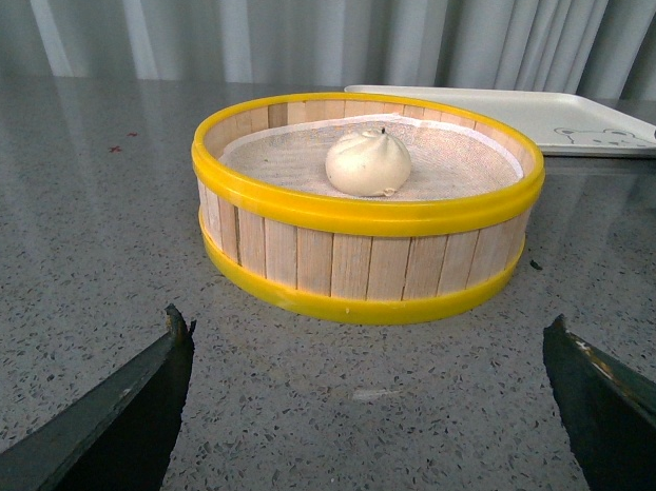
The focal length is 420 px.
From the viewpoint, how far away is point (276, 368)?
0.609ft

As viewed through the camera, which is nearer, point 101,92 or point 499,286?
point 499,286

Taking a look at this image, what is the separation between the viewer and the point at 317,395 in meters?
0.173

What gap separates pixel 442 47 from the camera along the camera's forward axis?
717 mm

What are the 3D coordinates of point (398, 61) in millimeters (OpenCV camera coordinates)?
(118, -310, 711)

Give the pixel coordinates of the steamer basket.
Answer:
(348, 261)

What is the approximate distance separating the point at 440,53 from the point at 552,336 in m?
0.730

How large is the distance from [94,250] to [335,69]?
1.842ft

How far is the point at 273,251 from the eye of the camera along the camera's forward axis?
20.4cm

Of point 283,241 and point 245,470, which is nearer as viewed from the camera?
point 245,470

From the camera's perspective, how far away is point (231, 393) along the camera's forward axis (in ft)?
0.566

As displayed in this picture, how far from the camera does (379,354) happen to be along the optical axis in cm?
19.5

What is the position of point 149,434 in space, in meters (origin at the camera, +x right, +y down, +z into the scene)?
(-0.034, 0.036, 0.079)

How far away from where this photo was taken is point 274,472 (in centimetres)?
14.5

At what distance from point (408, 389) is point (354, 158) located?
0.500ft

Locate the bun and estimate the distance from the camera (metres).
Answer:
(368, 161), 0.272 metres

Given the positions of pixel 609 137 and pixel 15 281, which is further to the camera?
pixel 609 137

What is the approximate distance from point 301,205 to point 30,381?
135 mm

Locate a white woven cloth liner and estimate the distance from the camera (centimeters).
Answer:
[274, 156], 33.0 centimeters

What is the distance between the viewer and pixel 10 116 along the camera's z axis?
19.37 inches
